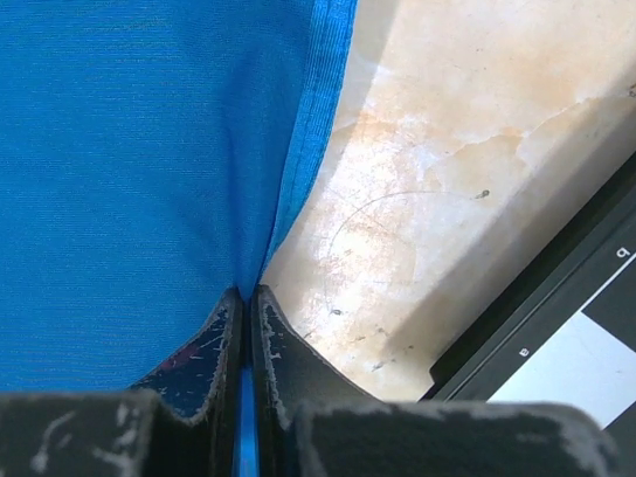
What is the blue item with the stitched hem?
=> A piece of cloth
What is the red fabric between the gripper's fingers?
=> The fabric there is blue, not red
6 cm — is the napkin near (23, 129) closer than that to the camera?
=> no
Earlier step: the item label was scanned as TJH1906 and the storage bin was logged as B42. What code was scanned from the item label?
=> The item label was scanned as TJH1906.
camera to the point at (1, 193) distance pls
=> The camera sees the point at (1, 193) at a depth of 12.8 cm.
Estimate depth: the point at (71, 303).
=> The range from the camera to the point at (71, 303) is 14.1 cm.
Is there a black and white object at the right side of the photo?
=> Yes, a black and white object is at the lower right.
the depth at the point at (201, 147)?
=> In this image, the depth of the point at (201, 147) is roughly 13.1 cm.
